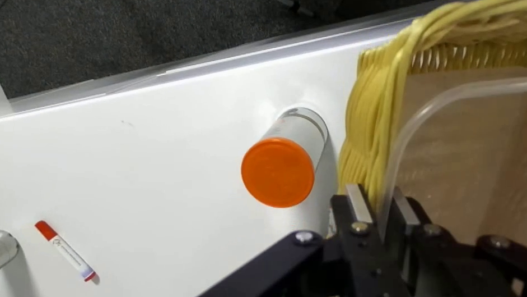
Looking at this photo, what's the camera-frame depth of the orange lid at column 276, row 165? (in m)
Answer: 0.384 m.
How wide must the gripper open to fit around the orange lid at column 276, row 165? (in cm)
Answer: 7.5 cm.
